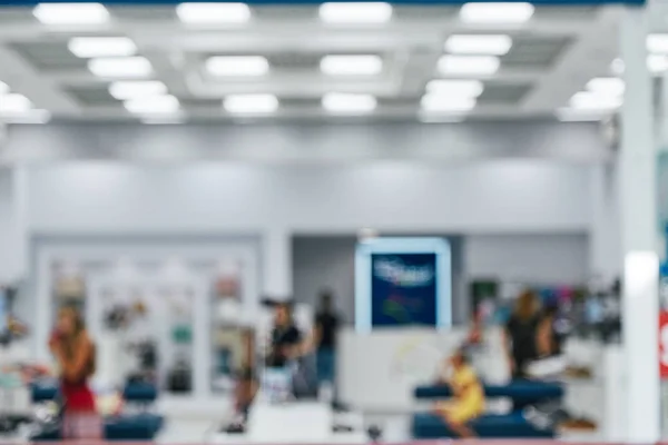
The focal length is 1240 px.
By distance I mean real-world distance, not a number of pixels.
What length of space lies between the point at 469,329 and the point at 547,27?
26.8 ft

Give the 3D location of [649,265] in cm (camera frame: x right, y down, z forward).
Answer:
(204, 28, 803)

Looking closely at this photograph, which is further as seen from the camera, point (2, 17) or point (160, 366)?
point (160, 366)

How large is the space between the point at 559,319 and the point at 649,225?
877 centimetres

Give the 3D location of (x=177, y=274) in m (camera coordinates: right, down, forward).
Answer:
(-2.26, 0.75, 17.97)

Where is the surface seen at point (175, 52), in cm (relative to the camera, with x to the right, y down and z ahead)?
(-138, -147, 1077)

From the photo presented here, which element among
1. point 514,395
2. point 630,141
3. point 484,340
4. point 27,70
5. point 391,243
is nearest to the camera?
point 630,141

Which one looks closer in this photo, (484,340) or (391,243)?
(484,340)

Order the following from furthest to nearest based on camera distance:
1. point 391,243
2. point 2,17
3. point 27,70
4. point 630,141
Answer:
point 391,243, point 27,70, point 2,17, point 630,141

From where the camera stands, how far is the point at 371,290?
19.8m

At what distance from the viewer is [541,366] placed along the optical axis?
14352 millimetres

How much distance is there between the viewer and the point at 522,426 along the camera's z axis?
10.9 meters

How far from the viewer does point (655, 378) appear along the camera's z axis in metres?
8.07

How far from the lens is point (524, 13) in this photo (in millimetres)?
9391

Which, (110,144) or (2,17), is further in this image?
(110,144)

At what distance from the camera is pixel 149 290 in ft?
59.2

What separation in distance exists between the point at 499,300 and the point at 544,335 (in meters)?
3.64

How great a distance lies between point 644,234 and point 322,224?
9.63 m

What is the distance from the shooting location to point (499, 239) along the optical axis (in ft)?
61.0

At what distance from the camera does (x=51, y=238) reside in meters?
17.8

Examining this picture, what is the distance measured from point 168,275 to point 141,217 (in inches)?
41.3

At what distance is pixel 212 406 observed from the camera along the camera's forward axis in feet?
58.7

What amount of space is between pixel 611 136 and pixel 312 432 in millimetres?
4501
